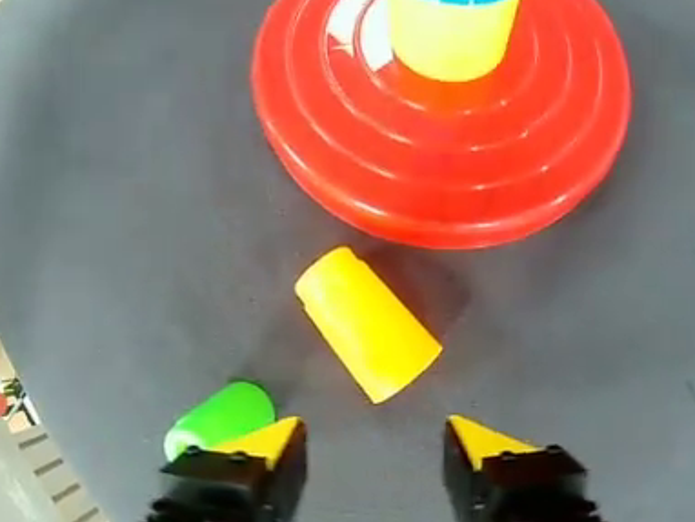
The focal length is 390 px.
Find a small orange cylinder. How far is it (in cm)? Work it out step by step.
Position in the image: (366, 324)
Edges: (315, 264), (412, 380)
Size in the image = sqrt((412 - 315)^2 + (380 - 264)^2) = 151 px
True size ≈ 5.3 cm
Distance from the camera = focal length * true size / size in the image = 390 * 5.3 / 151 = 13.7 cm
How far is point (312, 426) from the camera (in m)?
0.16
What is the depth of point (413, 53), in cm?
12.2
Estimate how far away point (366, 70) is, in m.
0.13
